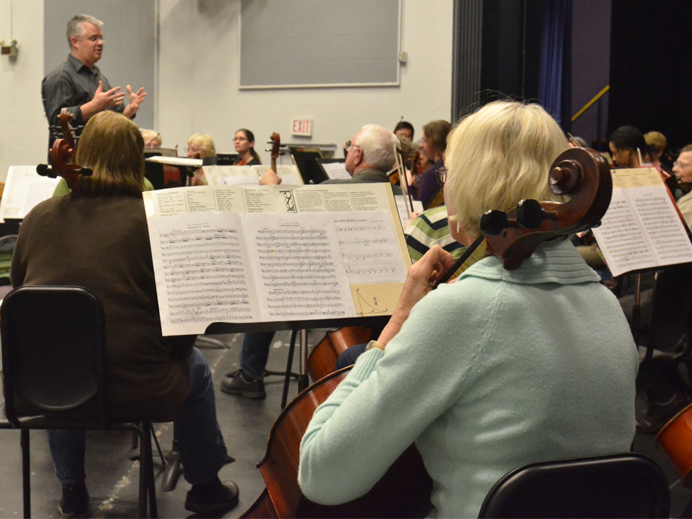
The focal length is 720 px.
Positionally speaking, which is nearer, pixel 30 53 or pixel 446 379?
pixel 446 379

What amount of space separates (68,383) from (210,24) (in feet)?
24.3

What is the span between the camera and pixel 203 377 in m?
2.27

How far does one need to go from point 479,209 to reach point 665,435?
4.29 ft

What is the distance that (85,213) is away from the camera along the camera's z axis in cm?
196

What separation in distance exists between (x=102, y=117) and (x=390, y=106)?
223 inches

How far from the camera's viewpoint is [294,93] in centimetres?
809

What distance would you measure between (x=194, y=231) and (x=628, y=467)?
121 cm

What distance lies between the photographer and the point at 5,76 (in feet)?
25.4

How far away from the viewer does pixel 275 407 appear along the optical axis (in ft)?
11.1

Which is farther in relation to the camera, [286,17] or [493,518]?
[286,17]

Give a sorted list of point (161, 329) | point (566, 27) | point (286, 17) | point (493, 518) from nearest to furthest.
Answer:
point (493, 518), point (161, 329), point (566, 27), point (286, 17)

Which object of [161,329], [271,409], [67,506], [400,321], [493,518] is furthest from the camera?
[271,409]

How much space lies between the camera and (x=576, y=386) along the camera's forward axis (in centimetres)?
101

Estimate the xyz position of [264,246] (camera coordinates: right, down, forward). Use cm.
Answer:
(-22, -4, 191)

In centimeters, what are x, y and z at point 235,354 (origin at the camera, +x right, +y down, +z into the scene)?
(-66, 56, 425)

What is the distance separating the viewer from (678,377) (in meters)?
3.30

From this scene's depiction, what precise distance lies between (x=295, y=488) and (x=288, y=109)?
7184 mm

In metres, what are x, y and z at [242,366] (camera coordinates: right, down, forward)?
(-0.52, 0.53, 3.56)

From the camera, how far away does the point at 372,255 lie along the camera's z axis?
201 centimetres

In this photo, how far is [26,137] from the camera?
779cm

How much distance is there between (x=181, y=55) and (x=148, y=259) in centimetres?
720

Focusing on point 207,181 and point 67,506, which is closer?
point 67,506
